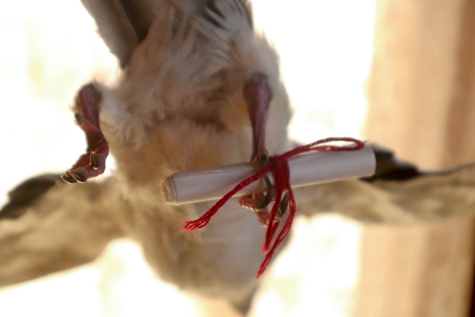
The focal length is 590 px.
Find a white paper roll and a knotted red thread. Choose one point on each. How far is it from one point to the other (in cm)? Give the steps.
White paper roll: at (241, 171), depth ≈ 17.2 cm
Knotted red thread: at (280, 188), depth ≈ 17.1 cm
Difference in the image plane ≈ 1.2 cm
Depth difference = 17.2 − 17.1 = 0.1 cm
Total distance = √(difference in the image plane² + depth difference²) = √(1.2² + 0.1²) = 1.2 cm
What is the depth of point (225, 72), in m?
0.21
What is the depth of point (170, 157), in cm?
20.5
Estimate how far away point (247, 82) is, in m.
0.20
